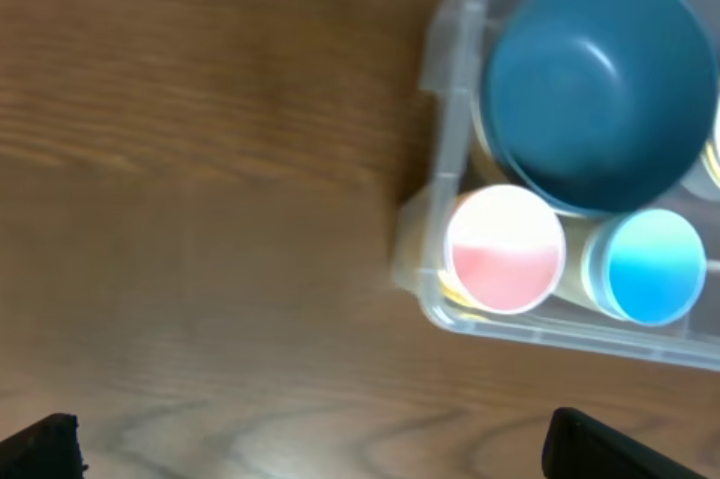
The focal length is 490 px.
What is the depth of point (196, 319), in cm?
39.7
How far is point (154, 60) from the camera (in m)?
0.394
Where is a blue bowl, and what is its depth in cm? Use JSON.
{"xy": [599, 92], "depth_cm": 38.6}
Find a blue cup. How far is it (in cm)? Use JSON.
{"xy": [648, 264], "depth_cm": 32.6}
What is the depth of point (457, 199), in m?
0.297
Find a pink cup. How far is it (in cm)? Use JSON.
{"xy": [505, 250], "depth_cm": 29.3}
